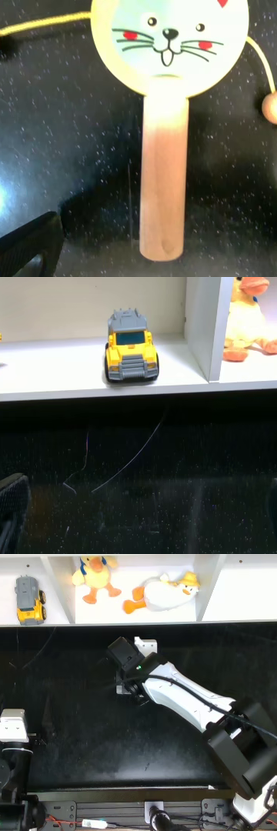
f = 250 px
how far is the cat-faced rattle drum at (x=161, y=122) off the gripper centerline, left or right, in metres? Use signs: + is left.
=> 0.004
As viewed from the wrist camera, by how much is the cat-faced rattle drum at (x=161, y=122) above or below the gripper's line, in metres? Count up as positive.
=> 0.041
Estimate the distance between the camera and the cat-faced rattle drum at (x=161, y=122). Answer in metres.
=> 0.081
